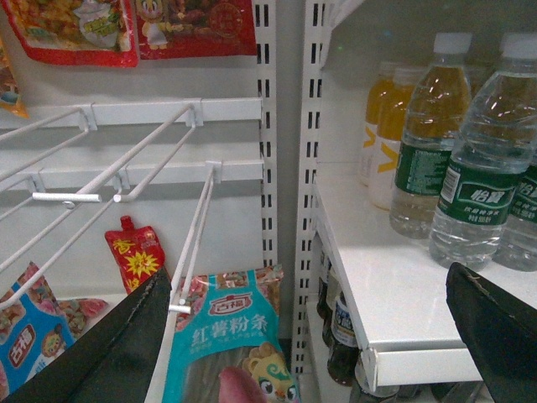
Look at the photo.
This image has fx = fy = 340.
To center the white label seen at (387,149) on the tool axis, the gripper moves 14 cm right and 8 cm down.
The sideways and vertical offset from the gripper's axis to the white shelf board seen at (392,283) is 11 cm right and 17 cm down.
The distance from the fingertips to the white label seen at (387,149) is 38 cm.
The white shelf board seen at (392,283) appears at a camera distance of 35 cm.
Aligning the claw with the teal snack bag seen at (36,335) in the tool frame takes 29 cm left and 25 cm down.
